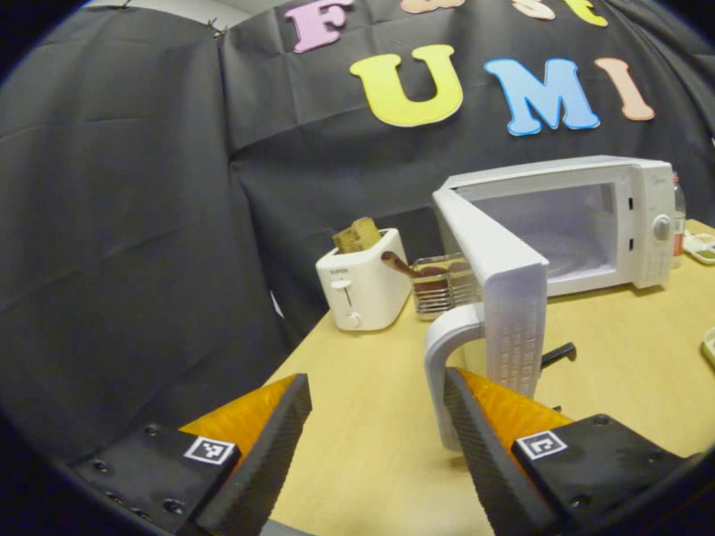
1. Estimate the real-world distance between the spot at column 359, row 146 and the spot at column 311, row 310. Report lengths in cm.
66.5
2. Where along the depth axis is the spot at column 203, row 164, counting from the camera in cm?
74.4
3. Need the camera-distance difference: the spot at column 487, row 133 minus the spot at column 324, row 335. Report lengths in cm.
10.3
4. quick check: the spot at column 359, row 146 or the spot at column 142, row 214 closer to cam?
spot at column 142, row 214
5. How much distance separates the camera from the spot at column 311, row 310 in cm?
103.6
6. Check: the spot at column 433, row 186 nearer than 60 cm to camera? True or false?
false
